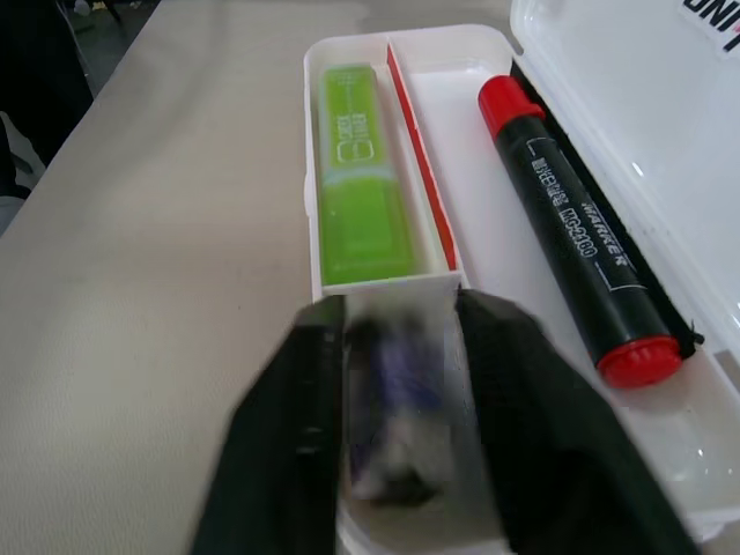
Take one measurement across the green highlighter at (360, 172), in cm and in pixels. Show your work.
Actual size: about 2.2 cm
Endpoints: (320, 177), (394, 169)
Size in pixels = sqrt((394 - 320)^2 + (177 - 169)^2) = 74 px
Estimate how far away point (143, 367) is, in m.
0.123
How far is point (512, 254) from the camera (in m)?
0.138
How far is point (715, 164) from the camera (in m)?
0.105
